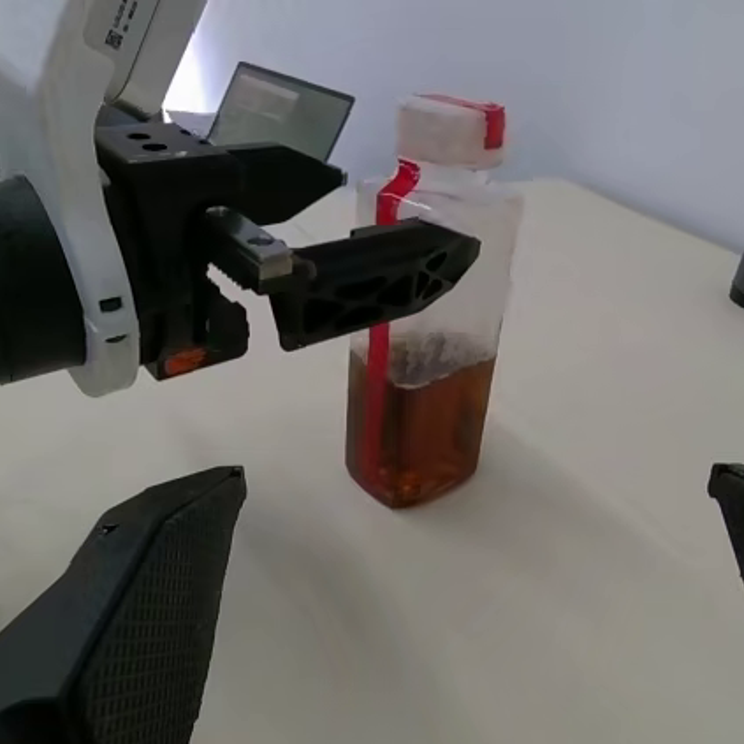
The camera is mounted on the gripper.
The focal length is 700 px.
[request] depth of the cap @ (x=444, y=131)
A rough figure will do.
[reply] About 22 centimeters
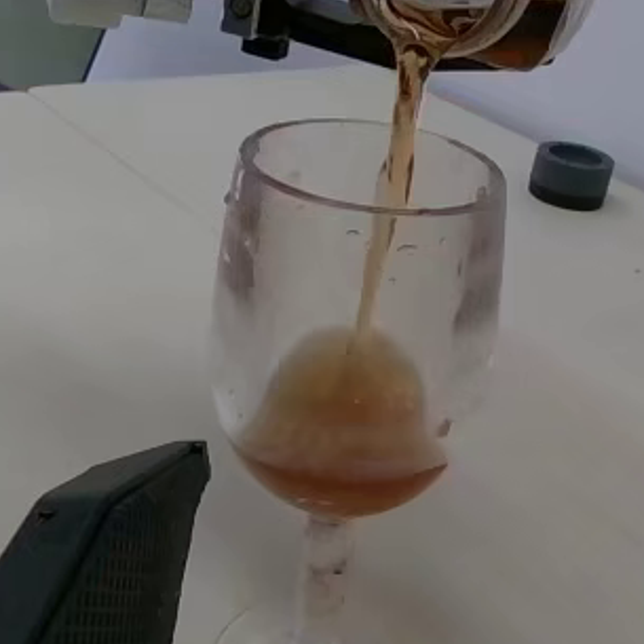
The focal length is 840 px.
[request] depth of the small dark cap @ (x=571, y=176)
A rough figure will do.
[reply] About 64 centimeters
